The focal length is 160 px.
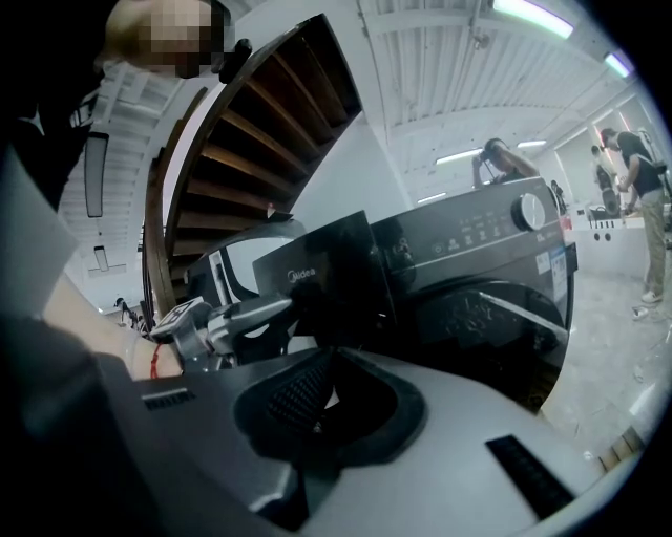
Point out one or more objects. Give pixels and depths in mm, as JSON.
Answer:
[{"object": "machine", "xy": [471, 273], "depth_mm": 213}]

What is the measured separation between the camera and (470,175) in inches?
125.50

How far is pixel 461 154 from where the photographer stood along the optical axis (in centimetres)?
245.4

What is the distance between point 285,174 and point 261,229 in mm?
1335

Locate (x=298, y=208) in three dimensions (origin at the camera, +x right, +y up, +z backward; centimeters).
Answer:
(-49.3, 76.8, -184.6)

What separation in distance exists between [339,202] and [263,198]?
857 millimetres

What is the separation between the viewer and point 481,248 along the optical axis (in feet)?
0.666

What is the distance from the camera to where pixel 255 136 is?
0.921 m

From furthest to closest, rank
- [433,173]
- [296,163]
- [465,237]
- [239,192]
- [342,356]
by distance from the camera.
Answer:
[433,173]
[296,163]
[239,192]
[465,237]
[342,356]

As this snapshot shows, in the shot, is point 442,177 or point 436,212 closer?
point 436,212

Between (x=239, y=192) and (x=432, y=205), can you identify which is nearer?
(x=432, y=205)

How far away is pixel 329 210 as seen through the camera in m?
1.766

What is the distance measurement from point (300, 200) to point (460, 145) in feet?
12.294

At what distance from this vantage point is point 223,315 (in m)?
0.157

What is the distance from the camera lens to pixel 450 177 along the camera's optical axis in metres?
3.385

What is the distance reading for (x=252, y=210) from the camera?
1465mm

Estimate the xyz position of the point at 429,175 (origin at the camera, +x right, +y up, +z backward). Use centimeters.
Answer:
(239.2, 248.1, -343.5)

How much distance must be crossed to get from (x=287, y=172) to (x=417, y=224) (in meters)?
1.764
